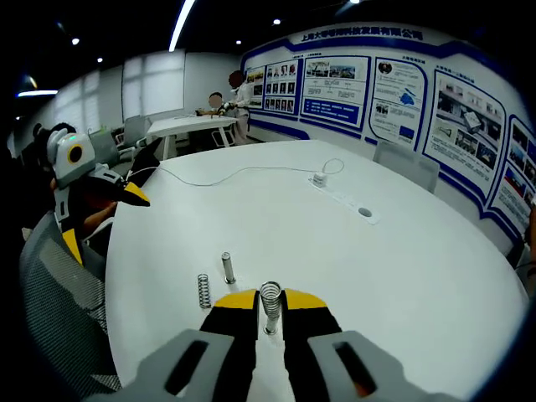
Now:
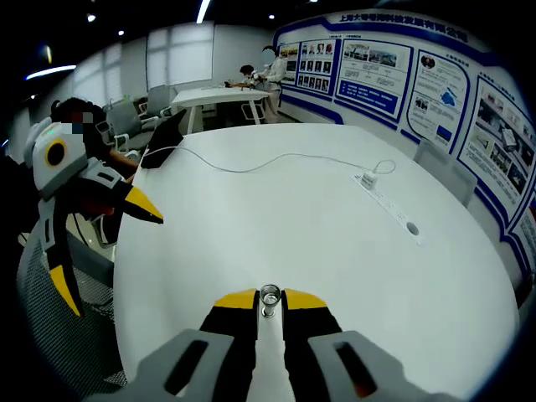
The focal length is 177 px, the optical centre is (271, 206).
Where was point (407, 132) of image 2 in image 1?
[371, 139]
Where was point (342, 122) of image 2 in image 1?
[308, 138]
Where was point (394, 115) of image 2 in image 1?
[357, 125]
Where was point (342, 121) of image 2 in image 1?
[308, 138]
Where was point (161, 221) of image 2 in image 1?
[150, 205]
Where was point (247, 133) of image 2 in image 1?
[216, 154]
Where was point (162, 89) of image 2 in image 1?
[137, 119]
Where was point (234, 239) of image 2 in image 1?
[205, 230]
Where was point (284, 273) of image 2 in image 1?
[244, 250]
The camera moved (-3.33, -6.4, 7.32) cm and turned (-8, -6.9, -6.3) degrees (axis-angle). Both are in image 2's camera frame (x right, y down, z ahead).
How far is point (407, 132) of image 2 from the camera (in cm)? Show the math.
In image 1: (371, 139)
Lens distortion: too large to triangulate
Depth by eye ≈ 146.8 cm
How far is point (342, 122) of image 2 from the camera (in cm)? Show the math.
In image 1: (308, 138)
Lens distortion: too large to triangulate
Depth by eye ≈ 237.7 cm
